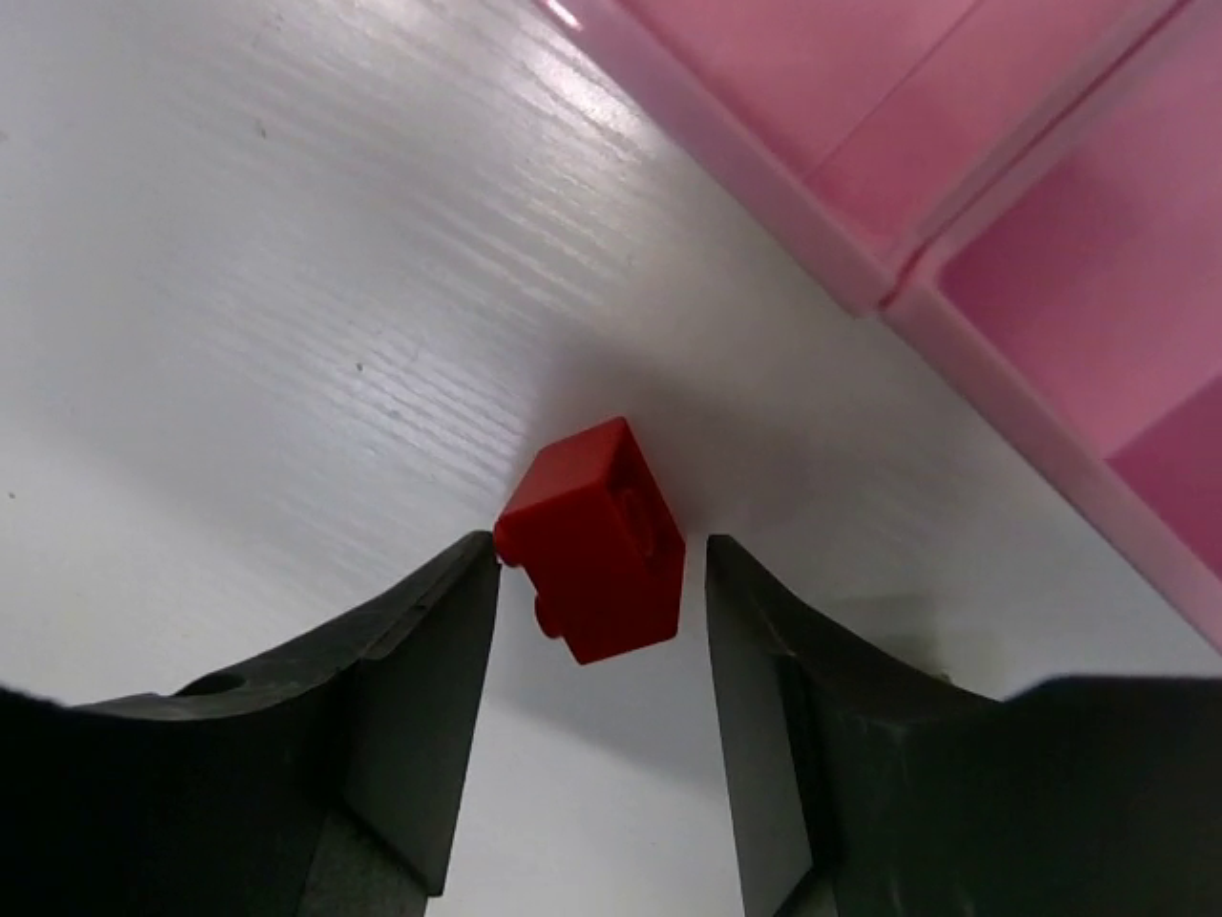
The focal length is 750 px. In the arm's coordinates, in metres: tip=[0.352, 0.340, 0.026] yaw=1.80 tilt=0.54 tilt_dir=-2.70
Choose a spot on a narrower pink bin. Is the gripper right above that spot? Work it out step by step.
Narrower pink bin: pixel (990, 172)
Spot straight below the gripper: (598, 549)
Offset right in the image ≈ 0.065 m
Offset up in the image ≈ 0.070 m
Image right, in the arm's axes = (cos(yaw), sin(yaw)) = (cos(1.80), sin(1.80)) = (-0.227, 0.974)
Image up, in the arm's axes = (-sin(yaw), cos(yaw)) = (-0.974, -0.227)
Move = offset right × image right + offset up × image up = 0.065 × (-0.227, 0.974) + 0.070 × (-0.974, -0.227) = (-0.083, 0.047) m
New position = tip + move = (0.352, 0.340) + (-0.083, 0.047) = (0.269, 0.387) m
Length of the move = √((-0.083)² + 0.047²) = 0.095 m
Lined up (within 0.02 m)? 0.095 ≥ 0.02, so no
